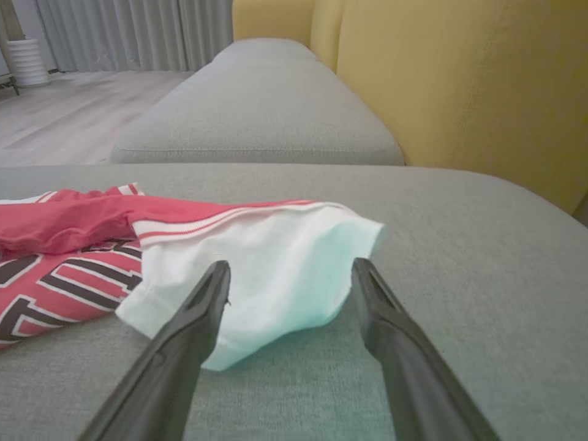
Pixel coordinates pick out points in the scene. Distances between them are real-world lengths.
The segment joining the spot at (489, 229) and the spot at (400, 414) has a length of 25 cm.
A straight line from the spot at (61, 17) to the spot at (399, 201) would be 414 cm long.
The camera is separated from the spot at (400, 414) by 7 cm.
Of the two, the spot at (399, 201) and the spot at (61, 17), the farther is the spot at (61, 17).
